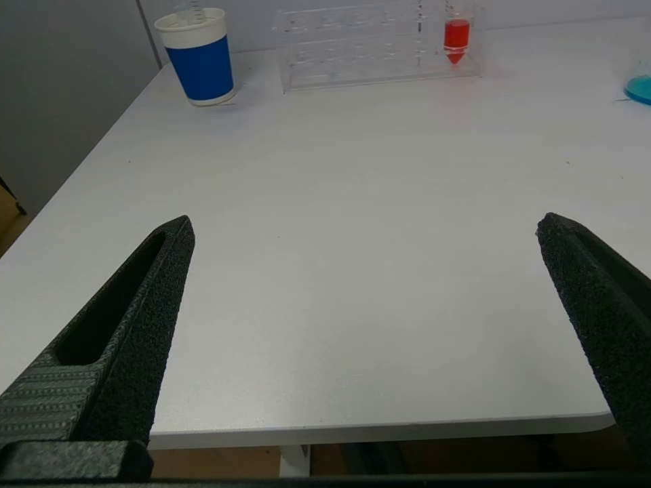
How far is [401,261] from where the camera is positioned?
29.6cm

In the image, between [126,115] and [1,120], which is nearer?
[126,115]

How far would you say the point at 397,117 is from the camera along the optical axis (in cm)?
44.9

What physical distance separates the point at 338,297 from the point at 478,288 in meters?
0.09

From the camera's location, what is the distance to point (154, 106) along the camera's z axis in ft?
1.79

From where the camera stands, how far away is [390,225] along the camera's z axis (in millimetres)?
324

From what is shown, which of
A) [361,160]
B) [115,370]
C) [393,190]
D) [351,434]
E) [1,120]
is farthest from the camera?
[1,120]

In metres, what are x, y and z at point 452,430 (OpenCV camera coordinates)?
(0.063, 0.092, 0.214)

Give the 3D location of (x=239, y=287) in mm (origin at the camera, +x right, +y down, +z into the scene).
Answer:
(-57, 29, 296)

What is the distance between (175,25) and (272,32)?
0.19 m

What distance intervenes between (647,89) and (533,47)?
0.581 ft

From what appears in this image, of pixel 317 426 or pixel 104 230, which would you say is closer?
pixel 317 426

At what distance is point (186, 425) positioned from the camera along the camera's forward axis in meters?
0.23

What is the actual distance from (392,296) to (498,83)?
33.4 cm

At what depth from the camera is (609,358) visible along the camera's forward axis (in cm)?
8.8

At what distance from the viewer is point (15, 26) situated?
71.6 cm

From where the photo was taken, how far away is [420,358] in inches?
9.44

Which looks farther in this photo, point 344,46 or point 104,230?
point 344,46

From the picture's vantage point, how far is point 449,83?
19.57 inches

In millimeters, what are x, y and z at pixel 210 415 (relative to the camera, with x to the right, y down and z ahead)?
(-60, 90, 231)

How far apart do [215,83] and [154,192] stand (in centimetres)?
17.9

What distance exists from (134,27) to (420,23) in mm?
457

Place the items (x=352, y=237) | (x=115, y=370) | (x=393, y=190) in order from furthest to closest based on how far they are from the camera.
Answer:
(x=393, y=190), (x=352, y=237), (x=115, y=370)
